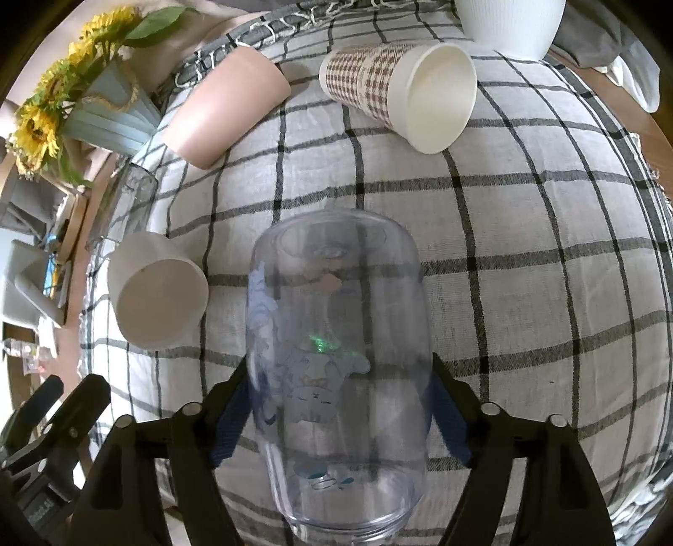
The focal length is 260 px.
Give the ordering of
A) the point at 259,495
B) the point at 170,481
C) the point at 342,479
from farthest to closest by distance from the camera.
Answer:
the point at 170,481
the point at 259,495
the point at 342,479

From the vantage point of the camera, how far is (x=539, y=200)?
11.8 centimetres

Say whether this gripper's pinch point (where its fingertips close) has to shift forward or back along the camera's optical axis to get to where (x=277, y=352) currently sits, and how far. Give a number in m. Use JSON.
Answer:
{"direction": "back", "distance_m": 0.048}

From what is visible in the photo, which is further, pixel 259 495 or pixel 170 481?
pixel 170 481

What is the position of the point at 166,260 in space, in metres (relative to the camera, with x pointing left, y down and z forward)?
(0.103, -0.017, 0.129)

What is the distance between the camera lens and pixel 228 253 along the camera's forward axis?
170 mm

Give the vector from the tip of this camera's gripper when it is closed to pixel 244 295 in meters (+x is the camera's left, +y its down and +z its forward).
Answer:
(0.062, -0.032, 0.030)

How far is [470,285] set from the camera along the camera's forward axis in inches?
4.84

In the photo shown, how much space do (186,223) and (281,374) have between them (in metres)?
0.183

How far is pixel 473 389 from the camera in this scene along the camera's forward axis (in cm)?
11.1

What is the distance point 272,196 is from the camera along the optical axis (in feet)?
0.557

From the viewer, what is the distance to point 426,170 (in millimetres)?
143

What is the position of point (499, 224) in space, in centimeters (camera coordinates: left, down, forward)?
(-9.0, -3.7, 12.4)

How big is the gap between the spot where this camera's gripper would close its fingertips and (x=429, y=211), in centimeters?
9.5

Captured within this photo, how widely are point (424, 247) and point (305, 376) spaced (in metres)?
0.094

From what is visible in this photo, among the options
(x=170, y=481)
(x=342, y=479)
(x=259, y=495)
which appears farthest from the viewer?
(x=170, y=481)

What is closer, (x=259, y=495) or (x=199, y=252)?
(x=259, y=495)

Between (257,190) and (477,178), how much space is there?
15.1cm

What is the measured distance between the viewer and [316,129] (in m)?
0.175

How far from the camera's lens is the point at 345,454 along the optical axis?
0.231 ft

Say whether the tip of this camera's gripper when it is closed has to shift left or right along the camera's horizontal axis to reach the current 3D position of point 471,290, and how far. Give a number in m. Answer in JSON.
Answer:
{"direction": "right", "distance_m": 0.067}

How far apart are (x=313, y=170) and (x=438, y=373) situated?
147 millimetres

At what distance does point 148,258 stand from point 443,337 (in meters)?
0.167

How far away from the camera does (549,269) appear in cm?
11.0

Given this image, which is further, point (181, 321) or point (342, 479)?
point (181, 321)

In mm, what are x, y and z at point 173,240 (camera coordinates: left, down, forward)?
(149, -43, 194)

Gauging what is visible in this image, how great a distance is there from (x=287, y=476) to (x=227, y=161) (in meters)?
0.231
